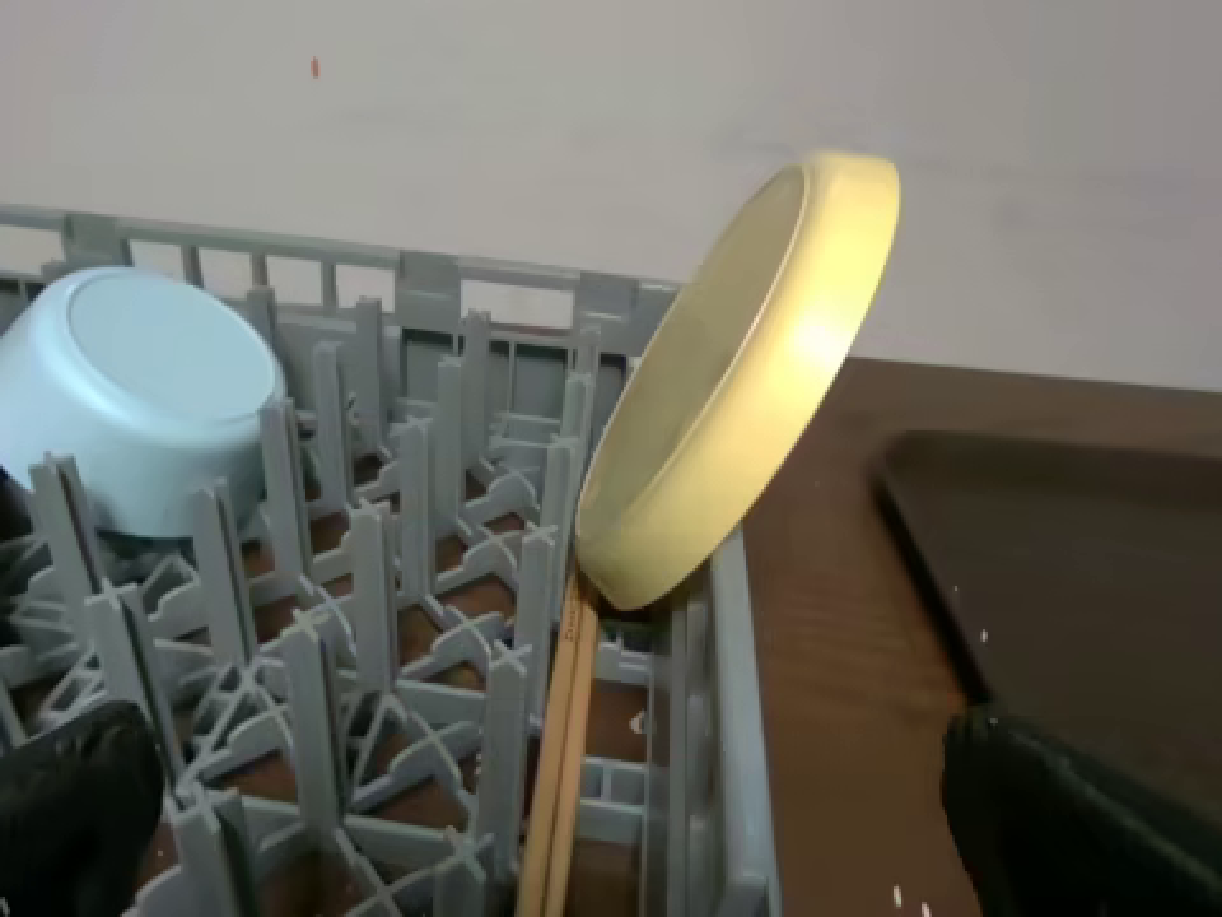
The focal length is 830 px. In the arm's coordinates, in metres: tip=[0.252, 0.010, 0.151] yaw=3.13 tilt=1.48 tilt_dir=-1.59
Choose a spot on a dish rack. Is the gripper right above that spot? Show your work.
Dish rack: at (327, 666)
Going straight down, the gripper lands: below the picture
Offset right in the picture ≈ -0.050 m
Offset up in the picture ≈ 0.090 m
Picture right, in the arm's axes = (cos(yaw), sin(yaw)) = (cos(3.13), sin(3.13)) = (-1.000, 0.012)
Picture up, in the arm's axes = (-sin(yaw), cos(yaw)) = (-0.012, -1.000)
Move = offset right · picture right + offset up · picture up = -0.050 · (-1.000, 0.012) + 0.090 · (-0.012, -1.000) = (0.049, -0.091) m
New position = tip + move = (0.252, 0.010) + (0.049, -0.091) = (0.301, -0.081) m
Length of the move = √(0.049² + (-0.091)²) = 0.103 m
Lined up (within 0.02 m)? 0.103 ≥ 0.02, so no
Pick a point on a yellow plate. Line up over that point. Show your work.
Yellow plate: at (757, 332)
Going straight down, the gripper lands: below the picture
Offset right in the picture ≈ 0.059 m
Offset up in the picture ≈ 0.151 m
Picture right, in the arm's axes = (cos(yaw), sin(yaw)) = (cos(3.13), sin(3.13)) = (-1.000, 0.012)
Picture up, in the arm's axes = (-sin(yaw), cos(yaw)) = (-0.012, -1.000)
Move = offset right · picture right + offset up · picture up = 0.059 · (-1.000, 0.012) + 0.151 · (-0.012, -1.000) = (-0.061, -0.150) m
New position = tip + move = (0.252, 0.010) + (-0.061, -0.150) = (0.191, -0.140) m
Length of the move = √((-0.061)² + (-0.150)²) = 0.162 m
Already lined up (within 0.02 m)? 0.162 ≥ 0.02, so no
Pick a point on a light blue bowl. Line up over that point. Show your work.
Light blue bowl: at (128, 378)
Going straight down, the gripper lands: below the picture
Offset right in the picture ≈ -0.150 m
Offset up in the picture ≈ 0.210 m
Picture right, in the arm's axes = (cos(yaw), sin(yaw)) = (cos(3.13), sin(3.13)) = (-1.000, 0.012)
Picture up, in the arm's axes = (-sin(yaw), cos(yaw)) = (-0.012, -1.000)
Move = offset right · picture right + offset up · picture up = -0.150 · (-1.000, 0.012) + 0.210 · (-0.012, -1.000) = (0.147, -0.212) m
New position = tip + move = (0.252, 0.010) + (0.147, -0.212) = (0.399, -0.202) m
Length of the move = √(0.147² + (-0.212)²) = 0.258 m
Already lined up (within 0.02 m)? 0.258 ≥ 0.02, so no
